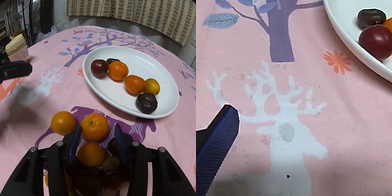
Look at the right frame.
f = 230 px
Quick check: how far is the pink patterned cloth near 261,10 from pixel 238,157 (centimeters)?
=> Approximately 17.9 cm.
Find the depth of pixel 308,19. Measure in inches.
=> Approximately 10.6 in.
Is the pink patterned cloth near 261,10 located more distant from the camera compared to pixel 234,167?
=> Yep.
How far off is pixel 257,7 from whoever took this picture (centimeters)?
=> Approximately 26.6 cm.
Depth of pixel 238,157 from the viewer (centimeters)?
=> Approximately 17.5 cm.
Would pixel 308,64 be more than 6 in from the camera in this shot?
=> Yep.
